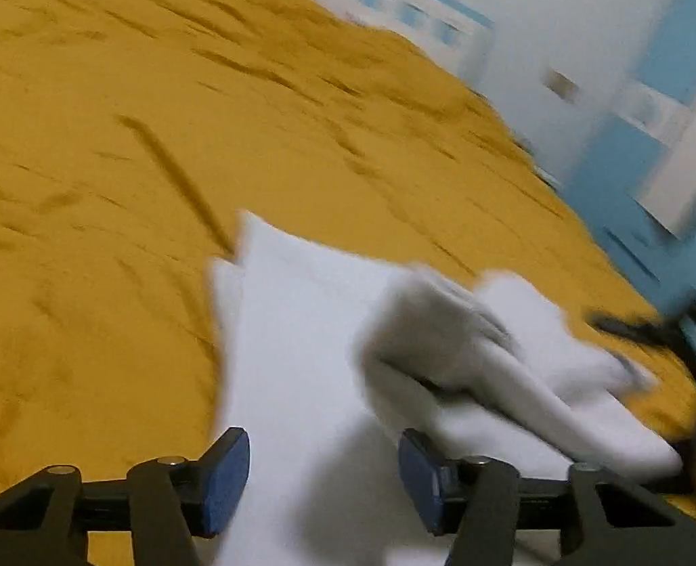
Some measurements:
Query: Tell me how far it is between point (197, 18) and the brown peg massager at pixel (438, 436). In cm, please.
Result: I can't tell, because I don't see any brown peg massager.
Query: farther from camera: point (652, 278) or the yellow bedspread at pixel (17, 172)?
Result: I think point (652, 278).
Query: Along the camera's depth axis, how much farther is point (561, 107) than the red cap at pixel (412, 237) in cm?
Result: I can't find the red cap in this picture.
